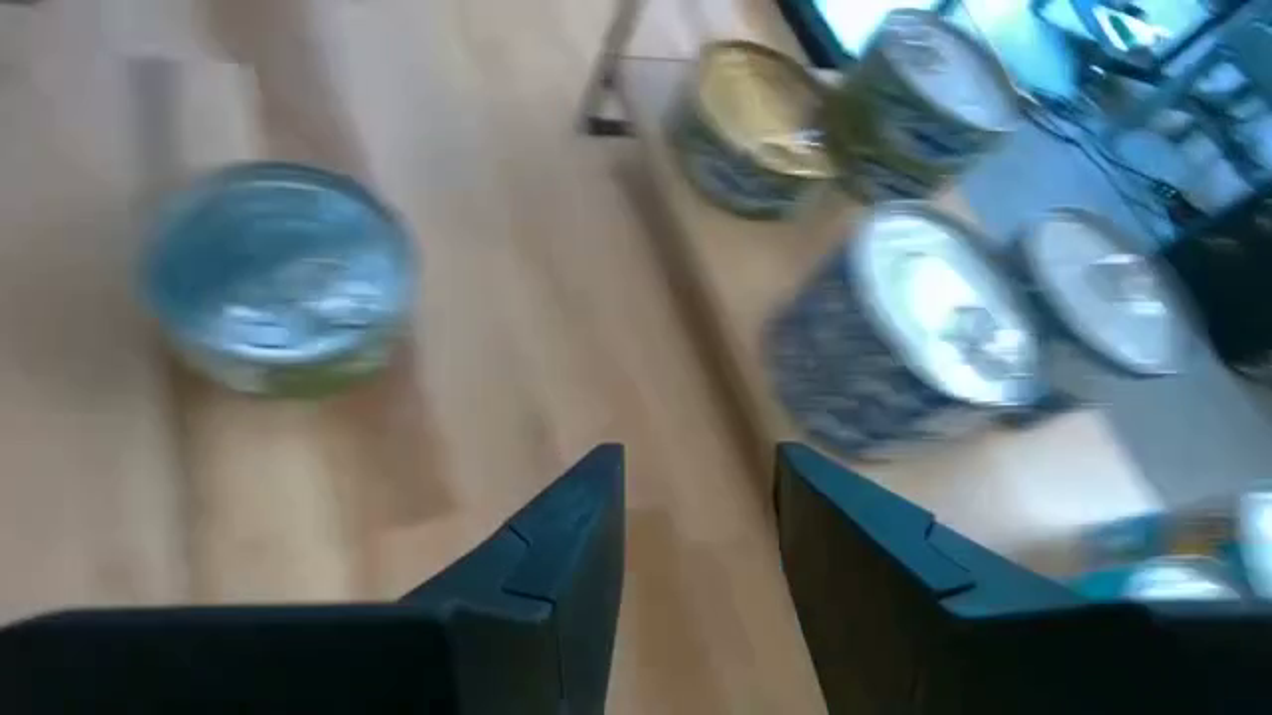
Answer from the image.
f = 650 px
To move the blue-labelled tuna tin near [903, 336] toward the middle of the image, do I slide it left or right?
Left
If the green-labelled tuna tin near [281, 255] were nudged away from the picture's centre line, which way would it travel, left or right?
Left
